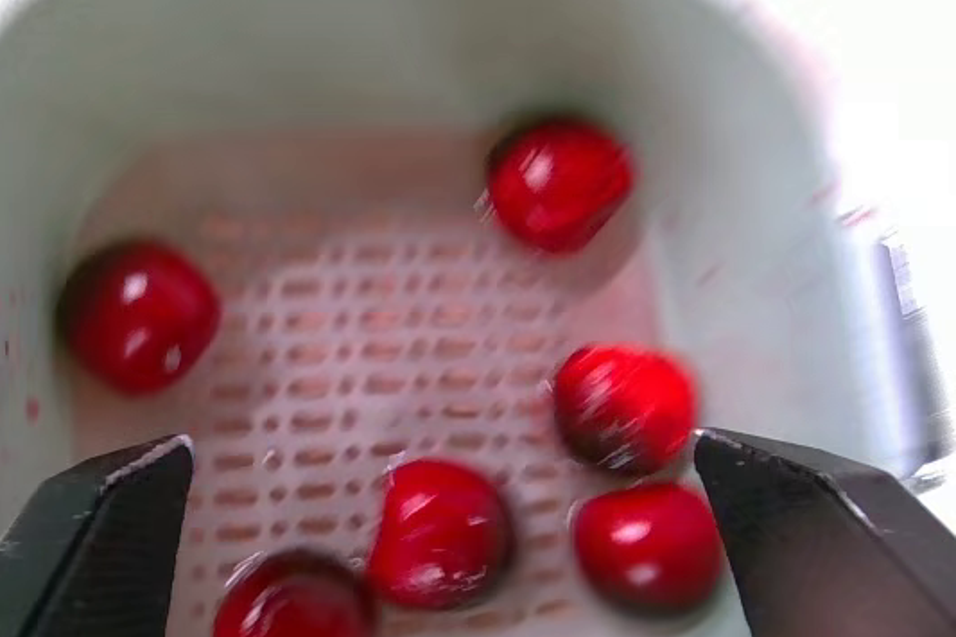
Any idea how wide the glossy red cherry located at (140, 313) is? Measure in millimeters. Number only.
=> 29
